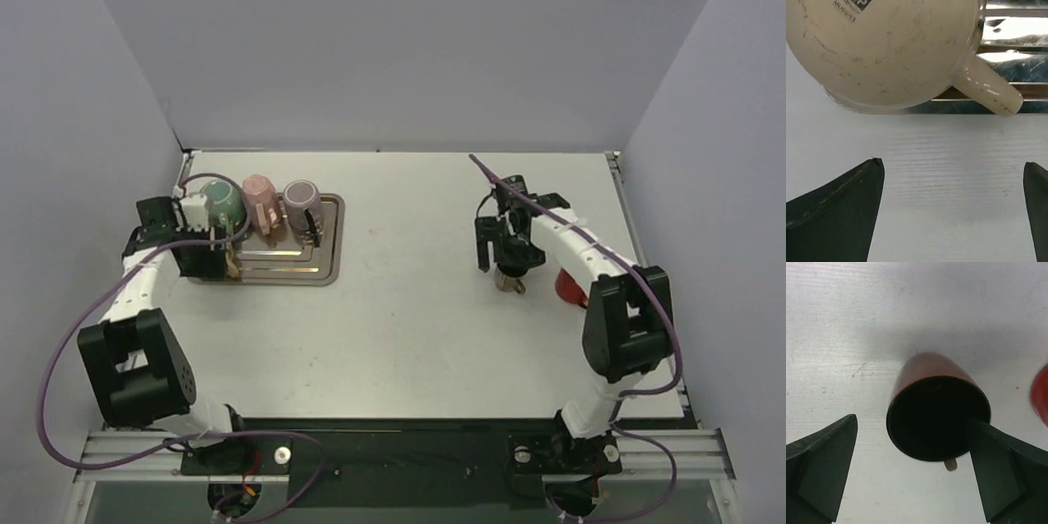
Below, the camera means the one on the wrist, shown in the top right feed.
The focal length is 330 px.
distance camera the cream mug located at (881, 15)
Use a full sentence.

The depth of the cream mug located at (881, 15) is 13.5 cm.

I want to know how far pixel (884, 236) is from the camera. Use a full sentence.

The depth of pixel (884, 236) is 26.3 cm.

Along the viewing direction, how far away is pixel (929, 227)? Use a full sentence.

Seen from the camera, pixel (929, 227) lies at a depth of 25.6 cm.

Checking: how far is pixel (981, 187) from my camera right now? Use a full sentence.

The estimated depth of pixel (981, 187) from the camera is 24.2 cm.

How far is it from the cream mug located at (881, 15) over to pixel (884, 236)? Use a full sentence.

The estimated distance from pixel (884, 236) to the cream mug located at (881, 15) is 18.2 cm.

